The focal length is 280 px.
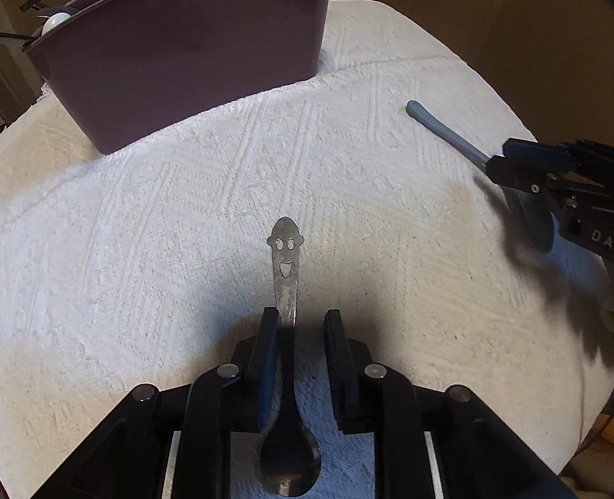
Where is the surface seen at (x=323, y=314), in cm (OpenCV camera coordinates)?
(0.8, 3.1, 12.9)

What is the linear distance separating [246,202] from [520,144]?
0.607ft

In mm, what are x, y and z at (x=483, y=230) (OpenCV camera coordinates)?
(112, -12, 153)

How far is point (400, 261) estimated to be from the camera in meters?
0.141

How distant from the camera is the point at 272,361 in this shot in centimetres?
9.4

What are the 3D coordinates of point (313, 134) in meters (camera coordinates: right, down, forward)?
(0.004, -0.072, 0.166)

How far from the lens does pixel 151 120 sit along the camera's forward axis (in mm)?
150

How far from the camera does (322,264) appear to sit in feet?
0.452

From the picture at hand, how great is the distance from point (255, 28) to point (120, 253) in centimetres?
15.0

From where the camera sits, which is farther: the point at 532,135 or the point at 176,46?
the point at 532,135

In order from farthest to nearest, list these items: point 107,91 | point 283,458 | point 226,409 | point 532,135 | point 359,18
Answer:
point 359,18, point 532,135, point 107,91, point 283,458, point 226,409

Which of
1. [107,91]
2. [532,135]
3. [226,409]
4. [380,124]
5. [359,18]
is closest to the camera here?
[226,409]

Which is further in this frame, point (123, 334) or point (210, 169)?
point (210, 169)

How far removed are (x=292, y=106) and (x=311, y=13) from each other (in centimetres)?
6.7

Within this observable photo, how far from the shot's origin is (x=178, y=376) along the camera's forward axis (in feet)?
0.372

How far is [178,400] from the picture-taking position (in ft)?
0.226

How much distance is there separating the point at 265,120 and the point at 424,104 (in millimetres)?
126

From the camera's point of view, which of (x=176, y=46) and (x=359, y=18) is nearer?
(x=176, y=46)

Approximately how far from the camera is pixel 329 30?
0.218m

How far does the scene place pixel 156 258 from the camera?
131 millimetres

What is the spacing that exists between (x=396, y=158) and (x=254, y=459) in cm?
18.5

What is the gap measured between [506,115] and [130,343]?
0.349 metres

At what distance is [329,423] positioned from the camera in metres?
0.111
